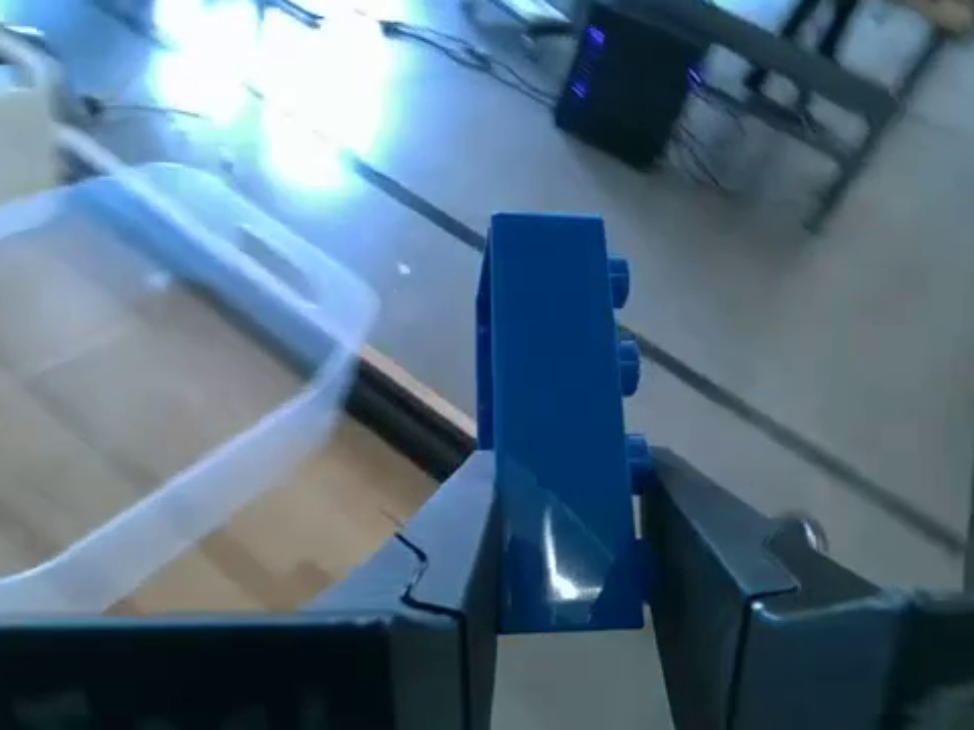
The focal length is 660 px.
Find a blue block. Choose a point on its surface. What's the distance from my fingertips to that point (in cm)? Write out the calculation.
Where the fingertips would meet: at (567, 479), depth ~ 10.9 cm
Blue block: at (557, 361), depth ~ 10.0 cm
Ahead = object depth - fingertip depth = 10.0 - 10.9 = -0.9 cm
Right of the fingertips ~ -0.2 cm
Down from the fingertips ~ -1.9 cm
Total distance = sqrt(ahead**2 + right**2 + down**2) = sqrt((-0.9)**2 + (-0.2)**2 + (-1.9)**2) = 2.1 cm
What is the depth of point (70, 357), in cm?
31.7
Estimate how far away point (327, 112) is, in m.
2.374
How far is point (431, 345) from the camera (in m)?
1.651
